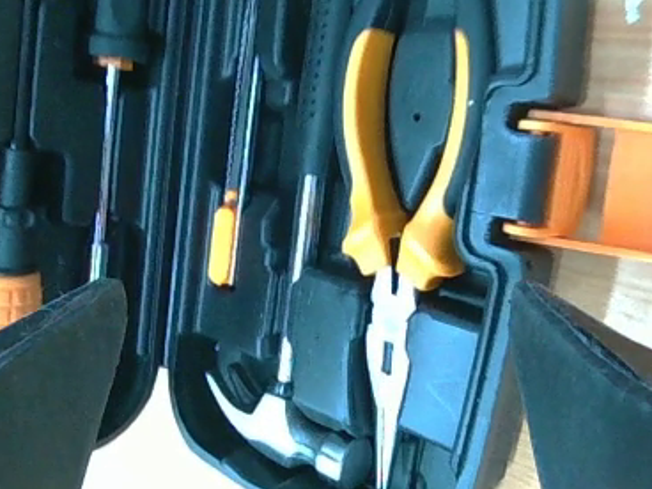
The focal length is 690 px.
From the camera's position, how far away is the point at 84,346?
0.130m

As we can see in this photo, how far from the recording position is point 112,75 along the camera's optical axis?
9.94 inches

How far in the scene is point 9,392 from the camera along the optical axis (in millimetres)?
102

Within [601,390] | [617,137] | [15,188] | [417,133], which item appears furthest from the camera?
[15,188]

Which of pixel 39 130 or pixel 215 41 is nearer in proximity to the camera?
pixel 39 130

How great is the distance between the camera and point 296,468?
9.98 inches

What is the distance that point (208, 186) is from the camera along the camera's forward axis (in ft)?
0.890

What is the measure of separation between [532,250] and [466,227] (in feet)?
0.061

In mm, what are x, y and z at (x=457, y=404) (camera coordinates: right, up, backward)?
(38, -46, -199)

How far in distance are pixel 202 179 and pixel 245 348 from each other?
0.067 m

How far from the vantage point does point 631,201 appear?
0.183 m

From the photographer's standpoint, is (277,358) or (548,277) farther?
(277,358)

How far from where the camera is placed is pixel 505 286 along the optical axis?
183 millimetres

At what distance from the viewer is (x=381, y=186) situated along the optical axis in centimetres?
21.9

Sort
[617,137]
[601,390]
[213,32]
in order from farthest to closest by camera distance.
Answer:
[213,32] → [617,137] → [601,390]

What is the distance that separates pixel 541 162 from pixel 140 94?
15.8 cm

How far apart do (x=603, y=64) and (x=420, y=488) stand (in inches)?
5.76

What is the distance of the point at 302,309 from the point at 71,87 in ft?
0.371

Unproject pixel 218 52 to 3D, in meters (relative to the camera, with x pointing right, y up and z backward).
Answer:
(-0.041, 0.074, -0.262)

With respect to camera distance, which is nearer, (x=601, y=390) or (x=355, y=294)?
(x=601, y=390)

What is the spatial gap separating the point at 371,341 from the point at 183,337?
3.64 inches

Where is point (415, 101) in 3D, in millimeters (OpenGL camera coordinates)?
(28, 44, -211)

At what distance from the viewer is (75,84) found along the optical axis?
24.5 centimetres
